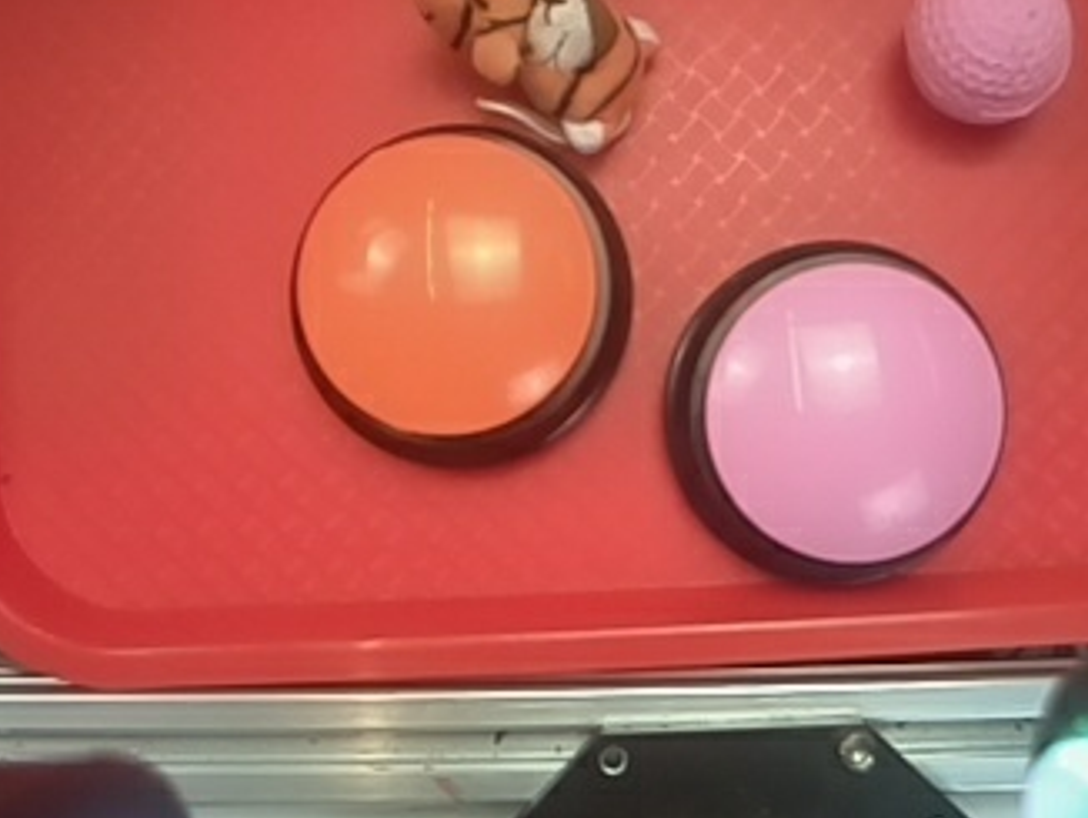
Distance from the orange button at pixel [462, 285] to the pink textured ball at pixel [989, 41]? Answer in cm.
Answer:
14 centimeters
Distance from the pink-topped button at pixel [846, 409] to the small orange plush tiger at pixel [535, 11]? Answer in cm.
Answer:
12 centimeters
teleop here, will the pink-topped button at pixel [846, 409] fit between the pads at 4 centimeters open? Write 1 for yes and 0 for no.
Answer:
0
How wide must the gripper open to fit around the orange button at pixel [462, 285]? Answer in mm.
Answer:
81 millimeters
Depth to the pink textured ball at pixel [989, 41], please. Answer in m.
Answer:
0.26 meters
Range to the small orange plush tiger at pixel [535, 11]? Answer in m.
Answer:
0.27 meters
